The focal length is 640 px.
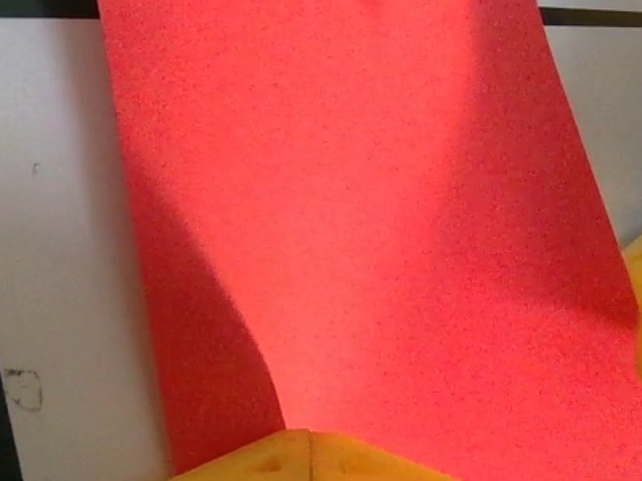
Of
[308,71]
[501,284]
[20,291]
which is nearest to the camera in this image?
[20,291]

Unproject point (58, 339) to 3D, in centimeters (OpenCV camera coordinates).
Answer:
(-3.1, 1.2, 7.4)

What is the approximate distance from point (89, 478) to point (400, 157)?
0.223 feet

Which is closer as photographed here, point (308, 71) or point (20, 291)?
point (20, 291)

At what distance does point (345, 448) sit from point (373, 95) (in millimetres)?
55

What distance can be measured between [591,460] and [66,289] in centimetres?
12.3

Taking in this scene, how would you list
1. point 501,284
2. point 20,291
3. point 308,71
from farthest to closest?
point 501,284
point 308,71
point 20,291

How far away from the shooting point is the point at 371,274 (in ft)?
0.342

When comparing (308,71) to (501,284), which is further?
(501,284)

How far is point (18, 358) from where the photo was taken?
7.1 cm

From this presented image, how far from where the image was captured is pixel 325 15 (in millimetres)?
98

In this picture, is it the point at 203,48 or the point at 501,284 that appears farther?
the point at 501,284

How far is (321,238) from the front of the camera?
0.098 metres

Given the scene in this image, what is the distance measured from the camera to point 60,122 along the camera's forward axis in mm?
74

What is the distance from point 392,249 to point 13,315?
0.196 ft

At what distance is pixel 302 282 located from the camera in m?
0.095

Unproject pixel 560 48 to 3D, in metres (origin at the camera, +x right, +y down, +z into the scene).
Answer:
(0.053, -0.042, 0.141)

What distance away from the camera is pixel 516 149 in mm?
128

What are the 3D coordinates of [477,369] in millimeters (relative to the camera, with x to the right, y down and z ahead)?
(29, 24, 121)

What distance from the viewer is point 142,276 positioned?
0.080 meters

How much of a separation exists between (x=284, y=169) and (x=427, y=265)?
34mm

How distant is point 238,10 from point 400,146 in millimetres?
36

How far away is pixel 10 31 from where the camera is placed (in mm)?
70
